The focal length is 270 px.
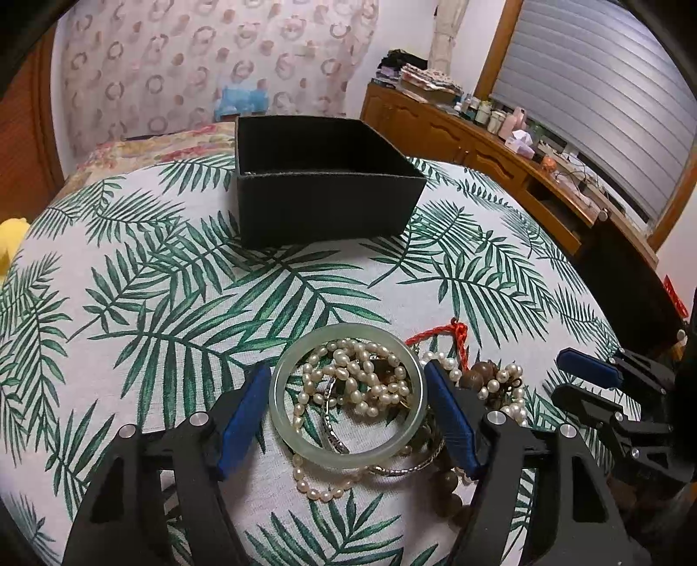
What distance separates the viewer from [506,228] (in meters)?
0.286

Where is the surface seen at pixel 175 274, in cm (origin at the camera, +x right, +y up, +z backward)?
(-11.1, 1.4, -14.7)

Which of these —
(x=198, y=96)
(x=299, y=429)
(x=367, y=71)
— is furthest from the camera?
(x=367, y=71)

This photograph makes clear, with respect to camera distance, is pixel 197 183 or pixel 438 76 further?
pixel 438 76

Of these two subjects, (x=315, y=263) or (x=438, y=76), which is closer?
(x=315, y=263)

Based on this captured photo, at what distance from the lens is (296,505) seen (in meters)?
0.090

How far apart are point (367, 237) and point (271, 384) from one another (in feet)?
0.438

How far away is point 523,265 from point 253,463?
29.3 cm

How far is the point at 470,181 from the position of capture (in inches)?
13.66

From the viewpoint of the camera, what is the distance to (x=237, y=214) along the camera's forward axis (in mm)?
191

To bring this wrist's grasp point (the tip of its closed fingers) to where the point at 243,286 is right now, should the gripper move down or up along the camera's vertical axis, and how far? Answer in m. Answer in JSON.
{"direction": "up", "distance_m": 0.041}

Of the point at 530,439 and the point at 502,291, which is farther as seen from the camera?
the point at 502,291

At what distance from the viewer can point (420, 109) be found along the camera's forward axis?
135.1 centimetres

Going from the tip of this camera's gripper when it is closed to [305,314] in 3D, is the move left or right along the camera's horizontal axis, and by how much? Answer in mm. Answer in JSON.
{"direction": "left", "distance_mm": 25}

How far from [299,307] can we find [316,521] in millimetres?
116

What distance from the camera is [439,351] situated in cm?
15.5

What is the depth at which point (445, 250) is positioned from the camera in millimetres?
220

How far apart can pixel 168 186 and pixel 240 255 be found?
13.3 cm

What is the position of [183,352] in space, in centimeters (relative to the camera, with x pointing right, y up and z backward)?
(-8.7, -3.0, -12.0)

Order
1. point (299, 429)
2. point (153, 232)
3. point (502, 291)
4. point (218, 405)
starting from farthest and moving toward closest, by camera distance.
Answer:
1. point (502, 291)
2. point (153, 232)
3. point (299, 429)
4. point (218, 405)

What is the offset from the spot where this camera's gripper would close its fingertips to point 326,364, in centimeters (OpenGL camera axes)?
(-1.1, 0.0, -0.4)

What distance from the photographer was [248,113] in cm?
142.5

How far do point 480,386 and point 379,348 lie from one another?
59 mm

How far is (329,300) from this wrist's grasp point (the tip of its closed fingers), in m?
0.046

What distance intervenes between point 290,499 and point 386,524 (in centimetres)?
4.6

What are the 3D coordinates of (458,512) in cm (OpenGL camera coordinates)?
(5.5, -10.8, -9.3)

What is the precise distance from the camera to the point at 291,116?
20.7 centimetres
